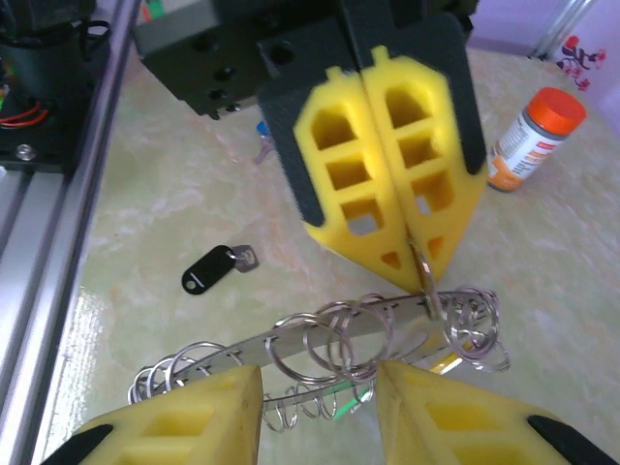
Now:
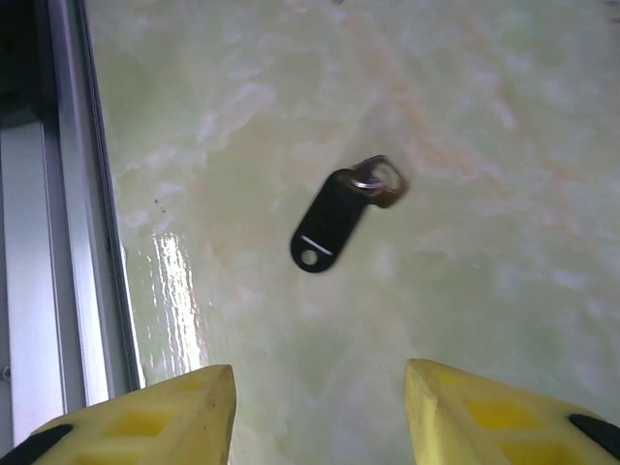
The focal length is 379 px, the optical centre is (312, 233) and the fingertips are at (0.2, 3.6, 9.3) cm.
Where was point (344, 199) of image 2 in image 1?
[221, 260]
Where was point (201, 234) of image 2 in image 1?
[135, 259]
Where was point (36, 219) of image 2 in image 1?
[36, 229]
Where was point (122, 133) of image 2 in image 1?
[109, 193]
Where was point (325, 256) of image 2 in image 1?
[199, 287]
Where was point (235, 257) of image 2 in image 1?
[150, 275]
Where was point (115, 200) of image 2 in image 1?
[92, 227]
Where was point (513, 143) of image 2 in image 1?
[321, 259]
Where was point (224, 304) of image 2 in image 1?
[134, 298]
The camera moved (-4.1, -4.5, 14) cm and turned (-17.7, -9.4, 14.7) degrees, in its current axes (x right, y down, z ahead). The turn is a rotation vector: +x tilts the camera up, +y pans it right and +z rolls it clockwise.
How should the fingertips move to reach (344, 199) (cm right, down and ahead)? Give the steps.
Match in image 1: (221, 260)
Lens distortion: small
Without the rotation = (221, 260) rotated by (17.7, 9.4, -14.7) degrees = (278, 157)
Shift in x = 278 - 344 = -66 px
Pixels from centre = 278 - 312 = -34 px
Depth = (focal length · move right - pixels from centre · move ahead) / shift = (379 · (-4.1) - (-34) · 14) / (-66) = (-1553.9 - (-476)) / (-66) = -1077.9 / (-66) = 16.3 cm
Right of the camera = (x - centre x) · depth / focal length = (344 - 312) · 16.3 / 379 = 1.4 cm
Down from the camera = (y - centre y) · depth / focal length = (199 - 233) · 16.3 / 379 = -1.5 cm
From the fingertips = (right, down, depth) - fingertips = (1.4, -1.5, 16.3) - (0.2, 3.6, 9.3) = (1.2, -5.1, 7.0) cm
Between the fingers? no
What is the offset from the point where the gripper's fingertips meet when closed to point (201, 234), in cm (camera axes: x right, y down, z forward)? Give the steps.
Match in image 1: (135, 259)
Lens distortion: small
Without the rotation = (135, 259) rotated by (17.7, 9.4, -14.7) degrees = (201, 178)
Shift in y = 178 - 234 = -56 px
Pixels from centre = 178 - 233 = -55 px
Depth = (focal length · move down - pixels from centre · move ahead) / shift = (379 · (-4.5) - (-55) · 14) / (-56) = (-1705.5 - (-770)) / (-56) = -935.5 / (-56) = 16.7 cm
Right of the camera = (x - centre x) · depth / focal length = (201 - 312) · 16.7 / 379 = -4.9 cm
Down from the camera = (y - centre y) · depth / focal length = (234 - 233) · 16.7 / 379 = 0.0 cm
From the fingertips = (right, down, depth) - fingertips = (-4.9, 0.0, 16.7) - (0.2, 3.6, 9.3) = (-5.1, -3.6, 7.4) cm
Between the fingers? no
